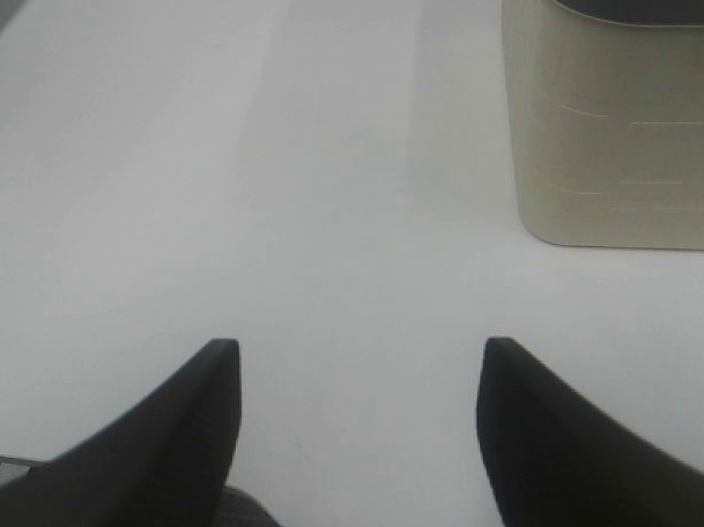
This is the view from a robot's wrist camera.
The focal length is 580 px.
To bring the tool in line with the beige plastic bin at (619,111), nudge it right.
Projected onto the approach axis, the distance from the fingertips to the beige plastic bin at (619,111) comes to 21.9 cm.
